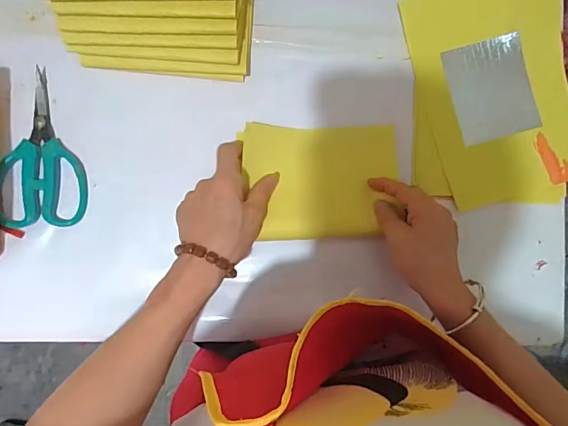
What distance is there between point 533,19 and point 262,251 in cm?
37.0

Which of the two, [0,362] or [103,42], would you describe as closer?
[103,42]

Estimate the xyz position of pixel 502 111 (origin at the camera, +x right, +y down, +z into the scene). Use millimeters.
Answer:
(235, -109, 422)

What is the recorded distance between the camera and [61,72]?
0.419m

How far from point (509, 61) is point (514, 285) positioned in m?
0.240

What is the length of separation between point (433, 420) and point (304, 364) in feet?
0.216

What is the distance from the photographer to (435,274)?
0.335 m

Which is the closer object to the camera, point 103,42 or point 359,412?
point 359,412

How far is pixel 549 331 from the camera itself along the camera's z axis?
1.344 feet

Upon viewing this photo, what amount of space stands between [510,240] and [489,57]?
197mm

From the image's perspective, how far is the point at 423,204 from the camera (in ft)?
1.158

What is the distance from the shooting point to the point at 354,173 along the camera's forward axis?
40.7 cm

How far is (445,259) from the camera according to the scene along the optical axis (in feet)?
1.114

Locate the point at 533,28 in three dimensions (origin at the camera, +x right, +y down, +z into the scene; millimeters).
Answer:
(261, -193, 409)

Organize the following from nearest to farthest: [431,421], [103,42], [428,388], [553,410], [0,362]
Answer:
[431,421] < [428,388] < [553,410] < [103,42] < [0,362]

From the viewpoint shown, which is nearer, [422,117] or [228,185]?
[228,185]

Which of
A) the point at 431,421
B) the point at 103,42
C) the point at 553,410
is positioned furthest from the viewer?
the point at 103,42

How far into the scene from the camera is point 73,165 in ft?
1.352

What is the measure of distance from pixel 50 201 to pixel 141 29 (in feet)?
0.609

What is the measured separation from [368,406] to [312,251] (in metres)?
0.234

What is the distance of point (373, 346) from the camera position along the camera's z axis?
1.011 feet

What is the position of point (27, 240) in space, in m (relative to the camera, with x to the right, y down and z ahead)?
(-0.246, 0.026, 0.404)

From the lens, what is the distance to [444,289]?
1.081ft
